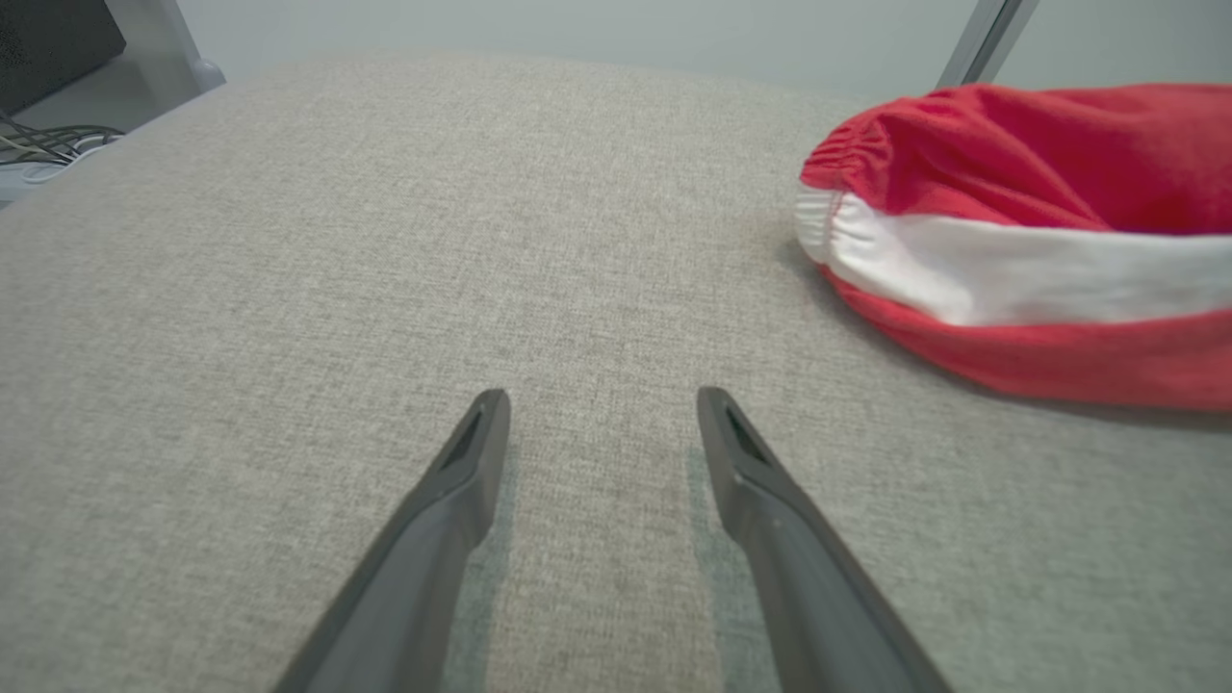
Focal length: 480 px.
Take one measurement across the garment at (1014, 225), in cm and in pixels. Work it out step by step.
Actual size ≈ 7.9 cm
Opposite edges: (1014, 89), (1014, 394)
Size in pixels = 394 − 89 = 305 px
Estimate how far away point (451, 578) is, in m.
0.071
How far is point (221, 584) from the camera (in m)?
0.095
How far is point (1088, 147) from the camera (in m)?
0.112
